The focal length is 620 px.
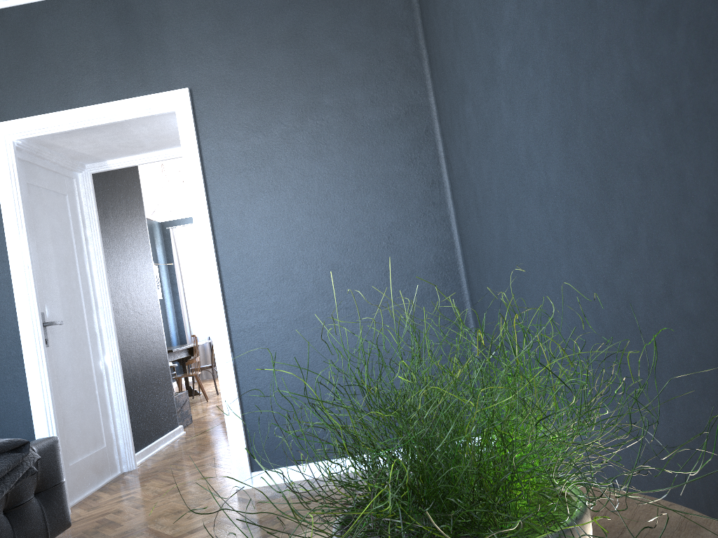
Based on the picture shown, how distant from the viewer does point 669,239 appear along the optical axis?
0.98 metres

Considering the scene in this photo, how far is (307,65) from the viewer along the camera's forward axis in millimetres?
3522

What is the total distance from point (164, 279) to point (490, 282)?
30.5 feet

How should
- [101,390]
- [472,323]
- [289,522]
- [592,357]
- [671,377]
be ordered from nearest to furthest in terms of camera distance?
1. [671,377]
2. [592,357]
3. [289,522]
4. [472,323]
5. [101,390]

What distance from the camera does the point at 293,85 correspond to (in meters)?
3.52

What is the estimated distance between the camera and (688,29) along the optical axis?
83cm

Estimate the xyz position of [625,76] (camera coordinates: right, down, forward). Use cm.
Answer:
(45, -34, 104)

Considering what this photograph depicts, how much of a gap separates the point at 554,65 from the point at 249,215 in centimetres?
238

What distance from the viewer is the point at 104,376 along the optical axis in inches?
173

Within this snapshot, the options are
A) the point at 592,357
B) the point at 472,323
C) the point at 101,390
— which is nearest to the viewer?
the point at 592,357

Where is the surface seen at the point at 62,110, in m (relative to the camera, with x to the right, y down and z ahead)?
(-1.71, -0.97, 3.58)

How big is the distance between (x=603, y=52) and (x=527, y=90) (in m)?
0.53

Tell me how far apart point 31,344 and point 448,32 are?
2.79 metres

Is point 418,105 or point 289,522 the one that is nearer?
point 289,522

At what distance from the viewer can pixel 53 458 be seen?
267cm

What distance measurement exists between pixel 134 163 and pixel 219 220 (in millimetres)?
1399

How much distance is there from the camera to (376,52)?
351 cm

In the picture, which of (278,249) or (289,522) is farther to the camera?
(278,249)

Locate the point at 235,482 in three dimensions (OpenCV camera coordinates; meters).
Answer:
(-0.69, 1.14, 3.48)

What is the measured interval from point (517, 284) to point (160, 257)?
978cm

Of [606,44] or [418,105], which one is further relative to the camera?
[418,105]

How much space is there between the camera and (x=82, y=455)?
395cm

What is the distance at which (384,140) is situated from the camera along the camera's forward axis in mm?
3491
